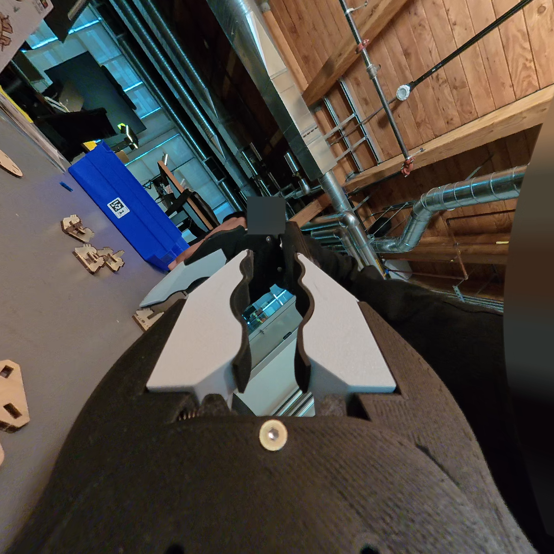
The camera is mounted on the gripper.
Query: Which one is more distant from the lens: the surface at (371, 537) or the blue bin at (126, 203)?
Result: the blue bin at (126, 203)
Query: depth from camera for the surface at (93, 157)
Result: 52.3 cm
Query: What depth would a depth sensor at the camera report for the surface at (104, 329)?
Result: 17.7 cm
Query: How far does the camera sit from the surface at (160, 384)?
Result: 6.4 cm
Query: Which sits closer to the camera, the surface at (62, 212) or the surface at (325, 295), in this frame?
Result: the surface at (325, 295)
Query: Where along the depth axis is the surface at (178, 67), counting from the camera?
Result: 424.7 cm
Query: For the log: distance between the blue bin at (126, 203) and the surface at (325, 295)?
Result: 58.7 cm
